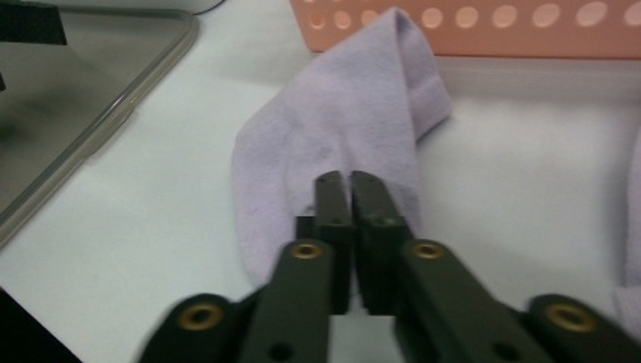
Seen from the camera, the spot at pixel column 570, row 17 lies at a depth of 0.132 meters.
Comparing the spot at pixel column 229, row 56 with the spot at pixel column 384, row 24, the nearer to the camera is the spot at pixel column 384, row 24.
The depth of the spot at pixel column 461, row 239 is 0.114 meters.
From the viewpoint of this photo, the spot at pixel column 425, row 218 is 0.122 meters away.
